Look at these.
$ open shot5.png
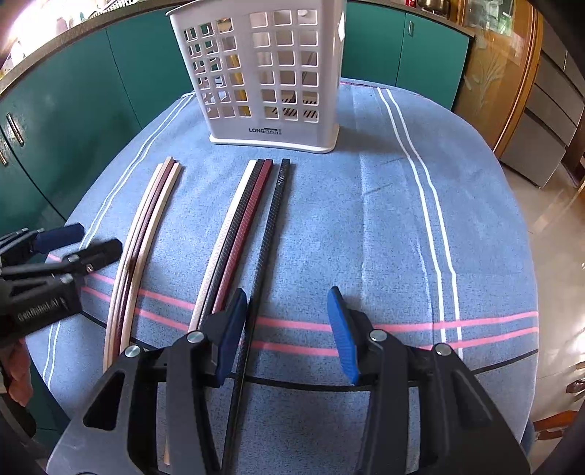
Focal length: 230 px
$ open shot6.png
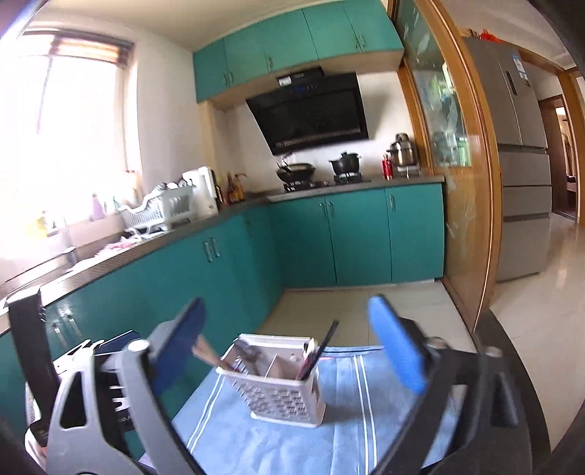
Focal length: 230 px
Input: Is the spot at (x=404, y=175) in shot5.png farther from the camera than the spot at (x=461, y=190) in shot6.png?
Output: No.
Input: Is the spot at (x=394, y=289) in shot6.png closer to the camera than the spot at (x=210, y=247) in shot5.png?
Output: No.
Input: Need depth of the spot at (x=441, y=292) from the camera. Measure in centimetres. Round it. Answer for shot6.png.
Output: 132 centimeters.
